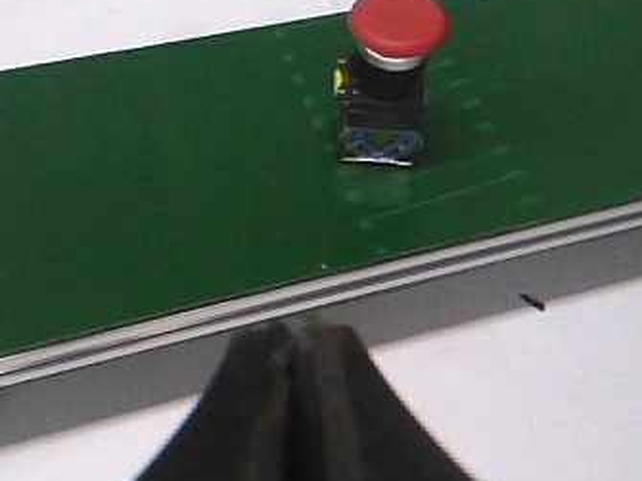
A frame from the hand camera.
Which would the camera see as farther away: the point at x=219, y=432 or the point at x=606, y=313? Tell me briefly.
The point at x=606, y=313.

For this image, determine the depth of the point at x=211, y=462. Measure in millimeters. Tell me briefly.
86 mm.

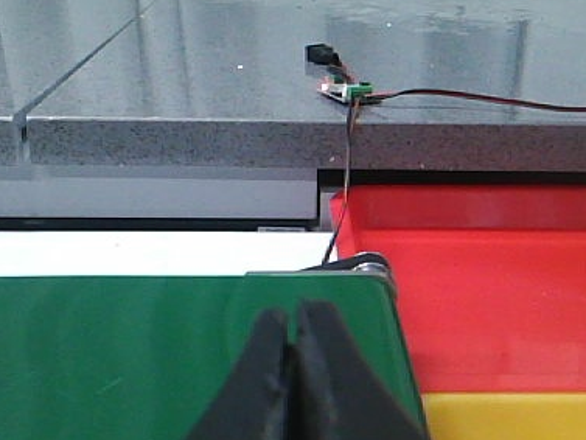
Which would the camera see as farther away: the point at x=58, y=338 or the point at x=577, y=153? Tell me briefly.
The point at x=577, y=153.

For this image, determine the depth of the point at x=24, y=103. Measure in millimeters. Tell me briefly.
595 mm.

